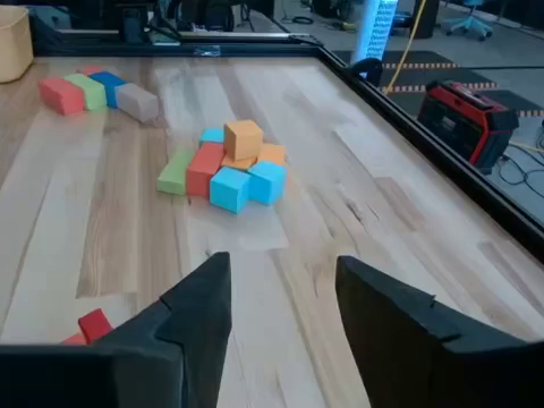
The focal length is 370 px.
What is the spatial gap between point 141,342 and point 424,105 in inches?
95.43

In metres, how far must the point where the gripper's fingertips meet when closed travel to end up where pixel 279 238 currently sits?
0.227

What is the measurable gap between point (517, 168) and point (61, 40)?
2572mm

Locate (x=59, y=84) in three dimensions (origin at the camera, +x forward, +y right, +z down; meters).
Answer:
(0.479, -0.287, -0.161)

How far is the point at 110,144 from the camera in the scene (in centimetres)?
42.9

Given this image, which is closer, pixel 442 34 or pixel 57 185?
pixel 57 185

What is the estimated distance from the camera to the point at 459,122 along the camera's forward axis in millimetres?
2026

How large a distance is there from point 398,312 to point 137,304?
235 mm

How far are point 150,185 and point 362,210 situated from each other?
0.221 m

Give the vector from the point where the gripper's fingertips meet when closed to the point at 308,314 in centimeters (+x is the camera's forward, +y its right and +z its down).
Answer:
(16.6, 2.3, 6.3)

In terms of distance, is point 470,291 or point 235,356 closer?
point 235,356

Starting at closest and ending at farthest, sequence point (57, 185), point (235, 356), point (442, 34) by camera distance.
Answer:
1. point (235, 356)
2. point (57, 185)
3. point (442, 34)

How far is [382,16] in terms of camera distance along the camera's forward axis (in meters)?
1.933

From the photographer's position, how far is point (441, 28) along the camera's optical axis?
4759mm

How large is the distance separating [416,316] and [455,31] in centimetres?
572.2

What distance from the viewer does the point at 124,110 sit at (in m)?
0.492

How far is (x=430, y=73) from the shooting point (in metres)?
3.390

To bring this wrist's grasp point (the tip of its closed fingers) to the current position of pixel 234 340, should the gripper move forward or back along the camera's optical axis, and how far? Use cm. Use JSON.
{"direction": "forward", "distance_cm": 14.2}

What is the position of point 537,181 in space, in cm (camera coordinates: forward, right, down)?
(226.9, 158.3, -13.1)

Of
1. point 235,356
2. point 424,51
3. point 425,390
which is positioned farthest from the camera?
point 424,51

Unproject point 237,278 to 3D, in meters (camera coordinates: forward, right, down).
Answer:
(0.295, -0.028, 0.060)

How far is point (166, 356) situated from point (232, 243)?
0.275 m

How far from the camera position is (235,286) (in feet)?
0.946

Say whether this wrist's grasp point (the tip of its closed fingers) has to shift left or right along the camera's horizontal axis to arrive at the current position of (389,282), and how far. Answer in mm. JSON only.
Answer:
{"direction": "right", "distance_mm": 22}

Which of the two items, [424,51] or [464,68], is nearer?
[464,68]

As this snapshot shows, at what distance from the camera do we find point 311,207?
378 mm

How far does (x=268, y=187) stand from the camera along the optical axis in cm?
36.0
